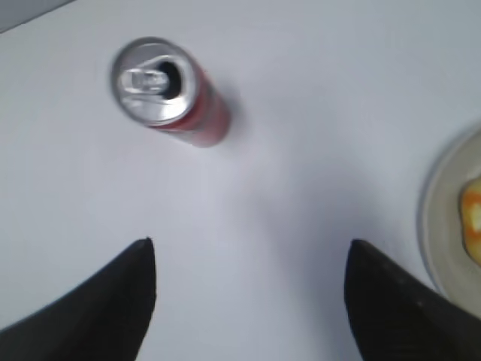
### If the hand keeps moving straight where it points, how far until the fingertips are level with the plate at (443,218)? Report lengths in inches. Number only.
6.9

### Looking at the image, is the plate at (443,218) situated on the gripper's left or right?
right

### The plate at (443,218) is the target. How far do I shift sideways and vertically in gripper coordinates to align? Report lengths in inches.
6.6 right; 3.1 down

